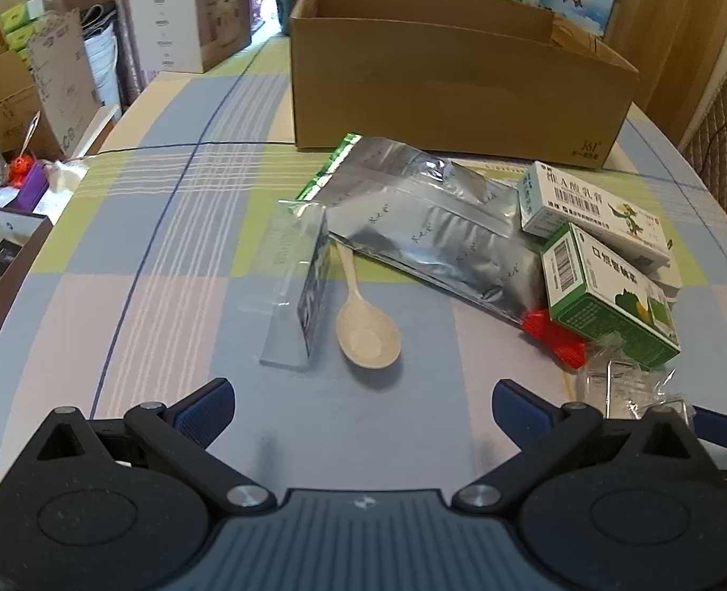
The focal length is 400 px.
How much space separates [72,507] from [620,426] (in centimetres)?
11.9

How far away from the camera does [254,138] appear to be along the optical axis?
0.364 meters

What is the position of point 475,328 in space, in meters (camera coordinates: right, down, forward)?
(0.071, 0.021, 0.246)

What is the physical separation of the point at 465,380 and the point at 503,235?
0.092m

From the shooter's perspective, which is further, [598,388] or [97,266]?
[97,266]

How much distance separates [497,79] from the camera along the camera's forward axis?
292mm

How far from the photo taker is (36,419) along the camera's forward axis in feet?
0.579

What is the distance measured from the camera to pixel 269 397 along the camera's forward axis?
0.689ft

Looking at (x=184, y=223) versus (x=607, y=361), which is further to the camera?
(x=184, y=223)

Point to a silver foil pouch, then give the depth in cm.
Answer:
(425,224), 24.3 cm

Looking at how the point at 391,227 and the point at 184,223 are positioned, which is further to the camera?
the point at 184,223

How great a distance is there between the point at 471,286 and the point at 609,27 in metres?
0.634

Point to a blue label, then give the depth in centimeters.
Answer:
[297, 282], 18.7 centimeters

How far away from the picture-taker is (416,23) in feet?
0.826

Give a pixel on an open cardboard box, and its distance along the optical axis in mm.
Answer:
[451,80], 295 mm

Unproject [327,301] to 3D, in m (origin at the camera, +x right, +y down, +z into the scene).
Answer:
(-0.023, 0.004, 0.252)

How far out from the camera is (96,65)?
986mm

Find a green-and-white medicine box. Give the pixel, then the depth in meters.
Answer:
(611, 293), 0.191 meters

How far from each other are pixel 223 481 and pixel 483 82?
0.342 meters

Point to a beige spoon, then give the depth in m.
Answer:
(366,327), 0.227 m

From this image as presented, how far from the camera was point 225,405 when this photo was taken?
0.124 m

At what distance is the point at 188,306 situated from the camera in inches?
9.54

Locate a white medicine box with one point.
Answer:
(590, 213)
